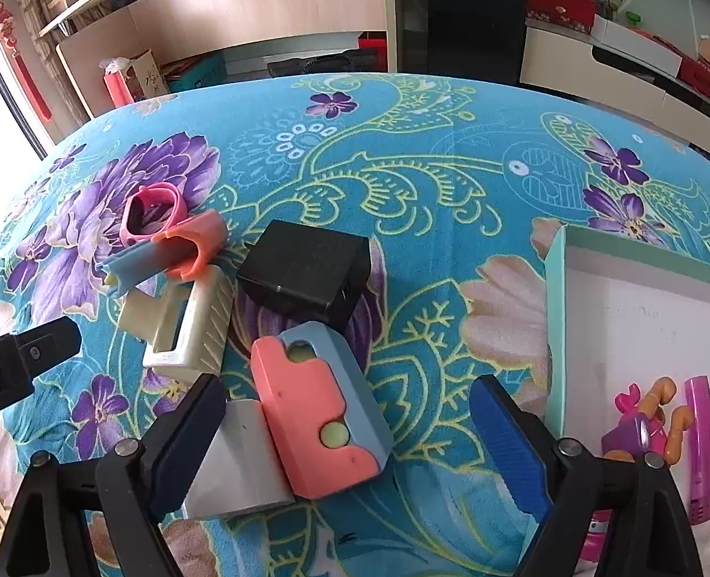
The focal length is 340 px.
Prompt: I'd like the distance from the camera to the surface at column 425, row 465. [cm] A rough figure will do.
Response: 12cm

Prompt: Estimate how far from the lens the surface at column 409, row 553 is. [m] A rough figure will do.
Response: 0.10m

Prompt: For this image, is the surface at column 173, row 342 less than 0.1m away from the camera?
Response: No

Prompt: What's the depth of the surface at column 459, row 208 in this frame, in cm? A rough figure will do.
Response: 19cm

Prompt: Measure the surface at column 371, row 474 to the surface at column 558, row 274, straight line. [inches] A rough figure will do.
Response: 4in

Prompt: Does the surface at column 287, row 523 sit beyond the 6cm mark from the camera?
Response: Yes

